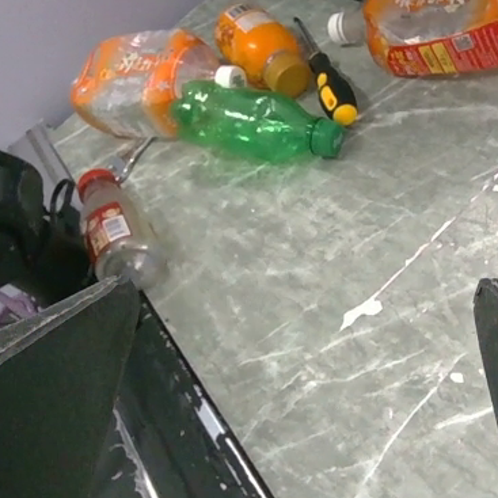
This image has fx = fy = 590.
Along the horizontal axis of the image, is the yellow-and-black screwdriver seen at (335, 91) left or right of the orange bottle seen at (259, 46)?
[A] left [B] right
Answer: B
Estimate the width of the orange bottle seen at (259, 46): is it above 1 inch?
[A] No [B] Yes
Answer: B
